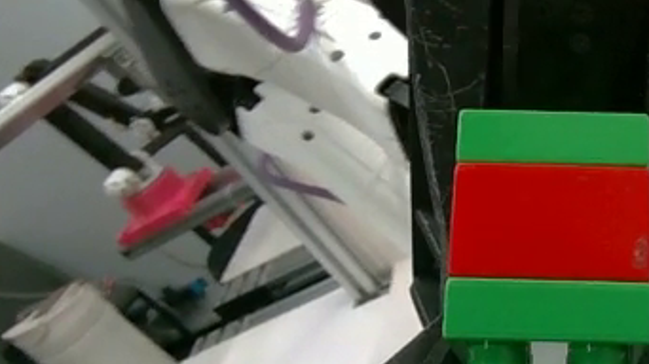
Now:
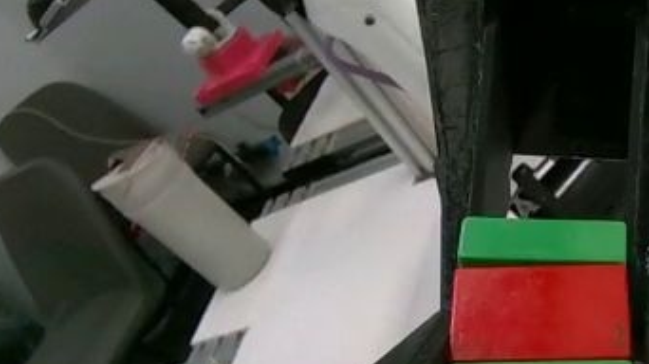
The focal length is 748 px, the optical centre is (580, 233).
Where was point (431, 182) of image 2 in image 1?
[374, 302]
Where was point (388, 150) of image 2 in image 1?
[325, 276]
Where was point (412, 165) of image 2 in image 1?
[352, 289]
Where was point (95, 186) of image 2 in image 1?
[6, 335]
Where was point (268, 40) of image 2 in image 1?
[195, 178]
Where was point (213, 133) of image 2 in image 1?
[135, 279]
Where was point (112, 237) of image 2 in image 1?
out of view
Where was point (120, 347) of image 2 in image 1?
out of view
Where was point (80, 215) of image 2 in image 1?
out of view
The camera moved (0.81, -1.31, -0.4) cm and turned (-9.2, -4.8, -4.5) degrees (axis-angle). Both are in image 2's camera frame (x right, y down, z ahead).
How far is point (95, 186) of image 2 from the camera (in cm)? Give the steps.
Same point in image 1: (6, 335)
Lens distortion: too large to triangulate
Depth ~ 80.5 cm
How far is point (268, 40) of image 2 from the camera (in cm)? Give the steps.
Same point in image 1: (195, 178)
Lens distortion: small
With the camera's turn undone = (195, 178) rotated by (9.2, 4.8, 4.5) degrees = (272, 32)
Parallax in y = 32 - 40 = -8 px, too small to triangulate
Depth ~ 140.5 cm
